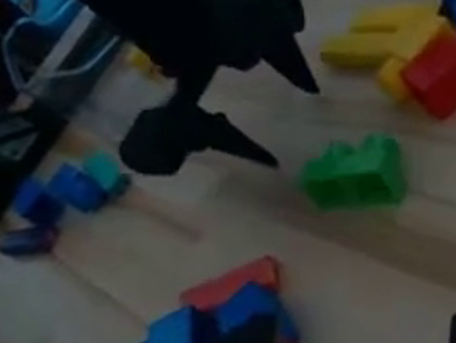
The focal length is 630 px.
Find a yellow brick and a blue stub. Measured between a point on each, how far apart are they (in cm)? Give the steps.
Yellow brick: at (356, 51), depth ≈ 47.0 cm
Blue stub: at (37, 207), depth ≈ 60.9 cm
Difference across the image ≈ 32.1 cm
Depth difference = 60.9 - 47.0 = 13.9 cm
Distance = sqrt(difference across the image^2 + depth difference^2) = sqrt(32.1^2 + 13.9^2) = 35.0 cm
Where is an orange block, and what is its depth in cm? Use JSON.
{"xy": [212, 293], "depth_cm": 43.2}
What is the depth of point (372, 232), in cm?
40.1
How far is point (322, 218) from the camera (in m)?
0.430
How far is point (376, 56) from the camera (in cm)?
45.8
